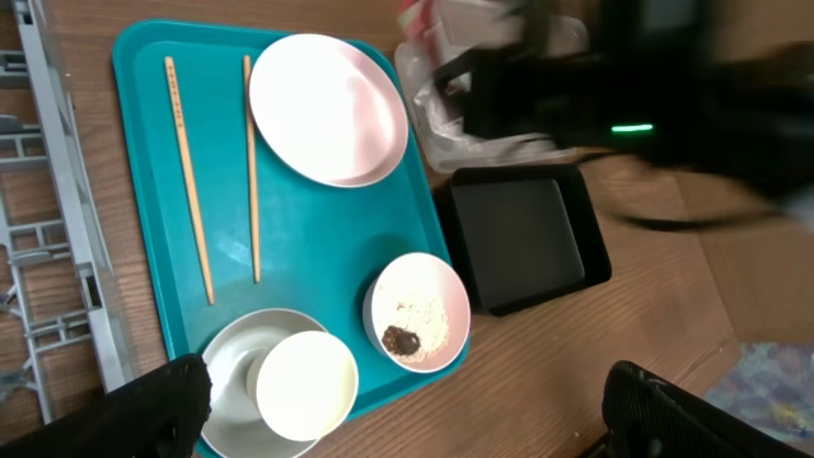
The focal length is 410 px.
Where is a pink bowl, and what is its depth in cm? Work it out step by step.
Location: (416, 269)
Edge pixels: (376, 280), (464, 345)
Apparent size = sqrt((464 - 376)^2 + (345 - 280)^2) = 109 px
Actual size ≈ 11.5 cm
Distance = focal length * actual size / apparent size = 410 * 11.5 / 109 = 43.3 cm
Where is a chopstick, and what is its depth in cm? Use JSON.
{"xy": [168, 59], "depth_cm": 39.6}
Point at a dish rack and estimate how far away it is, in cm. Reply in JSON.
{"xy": [94, 323], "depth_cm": 24.0}
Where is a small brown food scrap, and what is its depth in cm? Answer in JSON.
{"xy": [400, 341], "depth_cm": 42.7}
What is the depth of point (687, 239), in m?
0.851
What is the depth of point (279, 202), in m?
0.421
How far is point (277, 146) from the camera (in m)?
0.420
